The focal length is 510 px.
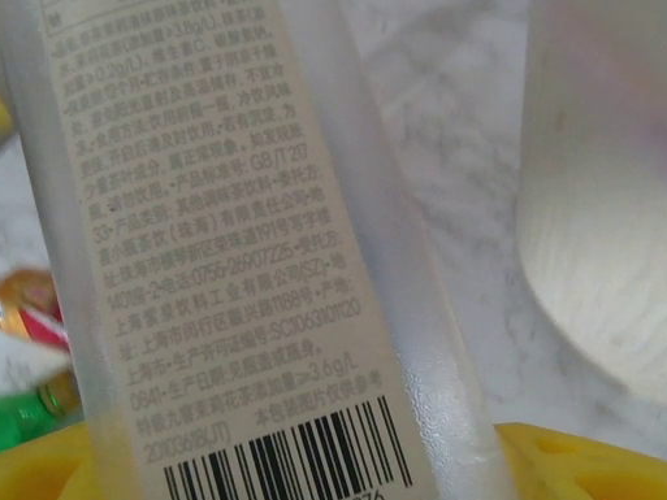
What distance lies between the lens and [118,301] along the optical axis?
64 mm

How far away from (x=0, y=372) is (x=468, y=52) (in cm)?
51.0

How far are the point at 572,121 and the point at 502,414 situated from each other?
21.8 cm

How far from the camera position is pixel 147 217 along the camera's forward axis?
65 mm

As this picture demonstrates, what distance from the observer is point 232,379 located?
6.2 cm

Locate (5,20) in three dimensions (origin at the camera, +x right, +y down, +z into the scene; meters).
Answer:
(-0.048, -0.034, 0.075)

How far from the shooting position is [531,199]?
0.273 m

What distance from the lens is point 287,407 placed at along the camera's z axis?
0.061 meters

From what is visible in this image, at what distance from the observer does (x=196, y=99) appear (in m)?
0.068

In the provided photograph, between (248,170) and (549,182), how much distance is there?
20.0cm

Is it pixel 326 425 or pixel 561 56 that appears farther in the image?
pixel 561 56

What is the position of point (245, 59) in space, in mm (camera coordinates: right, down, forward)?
(-12, -27, 71)

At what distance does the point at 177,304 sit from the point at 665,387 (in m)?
0.312

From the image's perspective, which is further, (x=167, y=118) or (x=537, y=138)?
(x=537, y=138)

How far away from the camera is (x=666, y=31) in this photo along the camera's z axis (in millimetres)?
114

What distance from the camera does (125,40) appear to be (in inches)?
2.74

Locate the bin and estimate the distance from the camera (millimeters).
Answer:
(650, 187), 159 millimeters

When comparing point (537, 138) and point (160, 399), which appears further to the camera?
point (537, 138)
